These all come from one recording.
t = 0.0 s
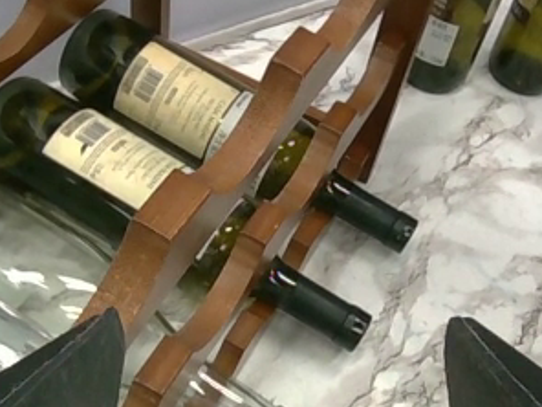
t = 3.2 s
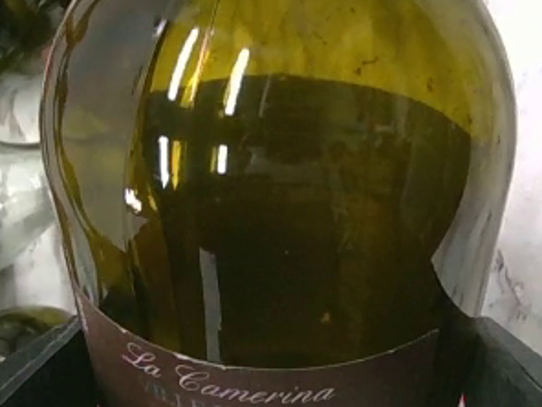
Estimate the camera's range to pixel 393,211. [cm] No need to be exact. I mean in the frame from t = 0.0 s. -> 54 cm
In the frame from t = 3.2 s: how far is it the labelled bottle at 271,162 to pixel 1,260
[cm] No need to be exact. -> 37 cm
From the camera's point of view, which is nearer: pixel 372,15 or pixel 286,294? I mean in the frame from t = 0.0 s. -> Pixel 372,15
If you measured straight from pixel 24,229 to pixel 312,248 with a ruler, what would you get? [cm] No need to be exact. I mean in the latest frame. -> 35 cm
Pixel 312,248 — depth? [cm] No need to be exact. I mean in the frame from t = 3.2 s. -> 9 cm
